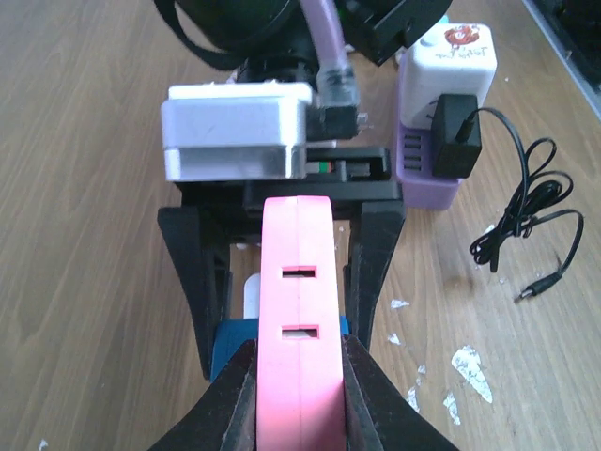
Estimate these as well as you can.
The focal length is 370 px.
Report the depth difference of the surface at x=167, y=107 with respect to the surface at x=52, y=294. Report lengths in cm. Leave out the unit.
-17.5
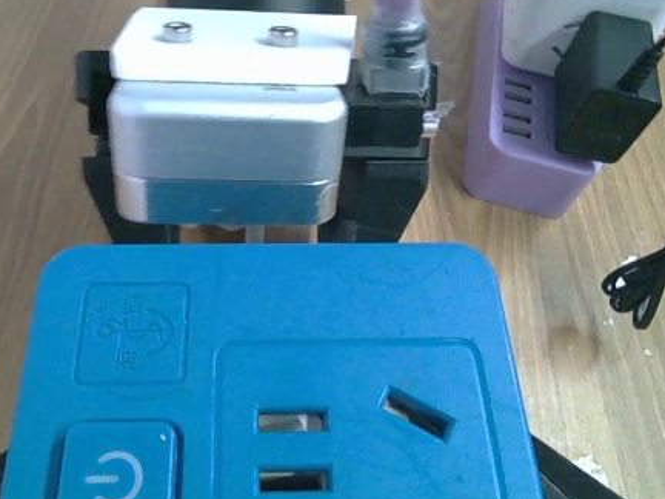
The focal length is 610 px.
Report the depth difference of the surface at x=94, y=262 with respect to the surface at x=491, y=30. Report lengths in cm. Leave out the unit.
-24.1
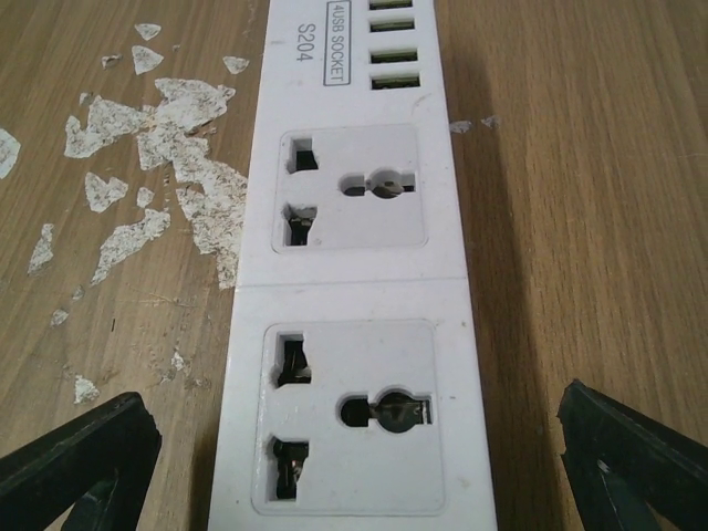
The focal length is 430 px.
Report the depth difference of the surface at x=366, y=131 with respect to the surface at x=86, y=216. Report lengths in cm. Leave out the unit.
-3.5
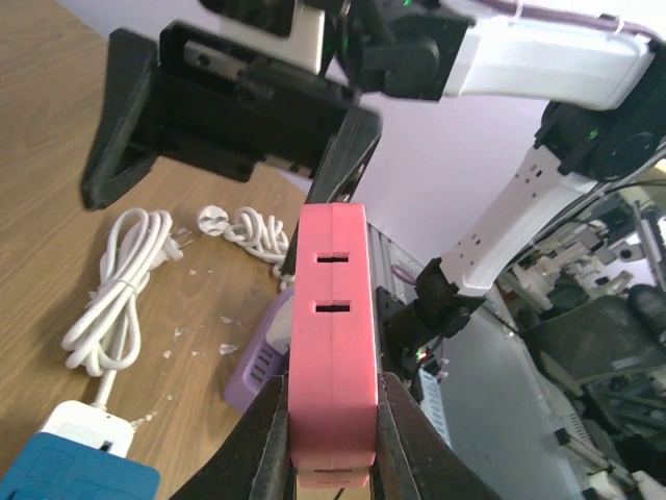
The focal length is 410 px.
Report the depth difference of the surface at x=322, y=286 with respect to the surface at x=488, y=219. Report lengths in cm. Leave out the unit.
-39.6
